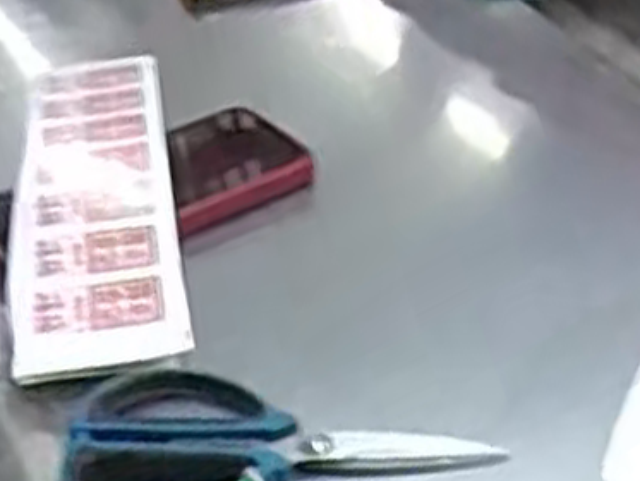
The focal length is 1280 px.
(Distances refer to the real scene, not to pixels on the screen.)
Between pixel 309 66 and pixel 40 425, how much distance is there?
0.518m

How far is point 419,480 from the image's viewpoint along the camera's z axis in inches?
19.10

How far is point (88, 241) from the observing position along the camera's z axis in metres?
0.624

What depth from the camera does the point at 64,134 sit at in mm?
732

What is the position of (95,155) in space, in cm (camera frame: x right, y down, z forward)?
(-12.0, -4.5, 69.2)

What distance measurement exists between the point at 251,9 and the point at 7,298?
399 mm

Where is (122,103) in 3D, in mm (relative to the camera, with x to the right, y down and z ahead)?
(-113, -77, 743)

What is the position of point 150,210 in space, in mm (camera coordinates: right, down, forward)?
(-85, -15, 644)

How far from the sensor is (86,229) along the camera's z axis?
2.075 feet

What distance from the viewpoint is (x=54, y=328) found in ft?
1.845

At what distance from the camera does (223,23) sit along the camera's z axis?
0.927 m

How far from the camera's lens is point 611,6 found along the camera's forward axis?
2.964 feet

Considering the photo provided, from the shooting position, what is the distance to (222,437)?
19.63 inches

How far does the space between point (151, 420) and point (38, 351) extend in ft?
0.233

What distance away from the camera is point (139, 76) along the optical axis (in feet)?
2.511
